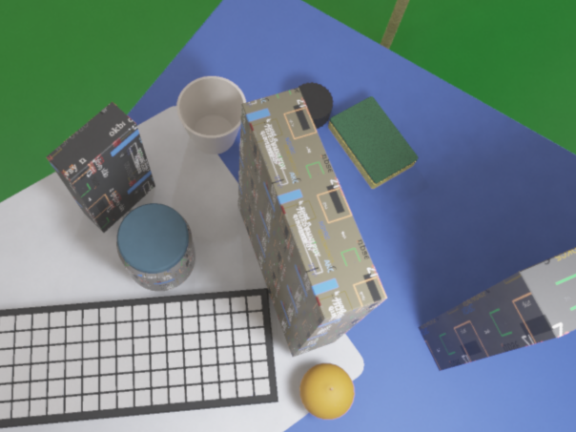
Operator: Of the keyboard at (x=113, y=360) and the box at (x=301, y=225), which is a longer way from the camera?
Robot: My answer is the keyboard.
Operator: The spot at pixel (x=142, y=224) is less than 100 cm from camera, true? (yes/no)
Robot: yes
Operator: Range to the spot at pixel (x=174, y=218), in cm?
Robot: It's roughly 69 cm from the lens.
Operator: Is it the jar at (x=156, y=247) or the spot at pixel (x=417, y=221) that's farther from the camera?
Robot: My answer is the spot at pixel (x=417, y=221).
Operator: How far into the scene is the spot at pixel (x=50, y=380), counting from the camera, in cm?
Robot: It's about 70 cm away.
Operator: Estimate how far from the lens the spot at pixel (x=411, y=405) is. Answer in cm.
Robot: 74 cm.
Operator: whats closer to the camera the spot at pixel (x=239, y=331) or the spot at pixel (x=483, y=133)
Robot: The spot at pixel (x=239, y=331) sits closer.
